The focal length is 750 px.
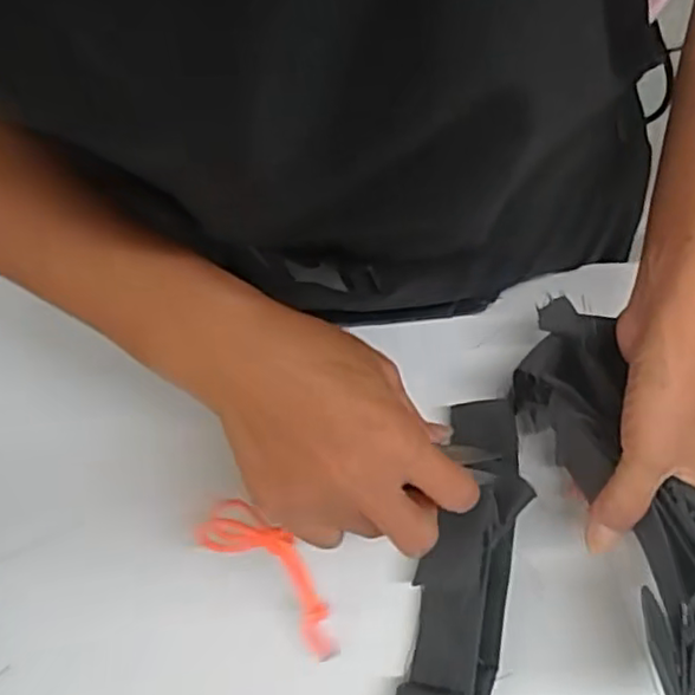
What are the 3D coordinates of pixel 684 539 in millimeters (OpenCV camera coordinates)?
(139, 79, 295)

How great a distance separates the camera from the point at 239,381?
12.06 inches

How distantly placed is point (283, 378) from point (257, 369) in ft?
0.04

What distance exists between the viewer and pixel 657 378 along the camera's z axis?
0.978 feet

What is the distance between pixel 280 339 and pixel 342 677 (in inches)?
7.75

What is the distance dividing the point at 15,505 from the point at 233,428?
0.743 ft

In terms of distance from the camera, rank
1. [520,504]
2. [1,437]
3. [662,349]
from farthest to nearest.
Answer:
1. [1,437]
2. [520,504]
3. [662,349]

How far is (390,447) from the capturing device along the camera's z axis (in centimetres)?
29.2

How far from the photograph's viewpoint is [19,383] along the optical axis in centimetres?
49.9

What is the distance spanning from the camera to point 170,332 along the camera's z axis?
31.2 centimetres

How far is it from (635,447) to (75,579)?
0.32 metres

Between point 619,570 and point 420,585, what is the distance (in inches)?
4.27

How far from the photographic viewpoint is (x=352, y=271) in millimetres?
373

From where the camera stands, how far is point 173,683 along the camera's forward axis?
16.35 inches

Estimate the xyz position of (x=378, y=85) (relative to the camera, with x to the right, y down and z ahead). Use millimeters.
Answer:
(9, -70, 197)

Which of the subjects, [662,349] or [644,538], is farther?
[644,538]

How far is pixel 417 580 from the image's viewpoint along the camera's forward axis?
39.5cm

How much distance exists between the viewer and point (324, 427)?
295mm

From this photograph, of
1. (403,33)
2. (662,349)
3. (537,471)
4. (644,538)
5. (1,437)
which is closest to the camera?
(403,33)

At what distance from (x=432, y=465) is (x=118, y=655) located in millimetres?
230

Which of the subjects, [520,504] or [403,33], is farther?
[520,504]

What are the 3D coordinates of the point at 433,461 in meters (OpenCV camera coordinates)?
(0.035, 0.045, 0.299)
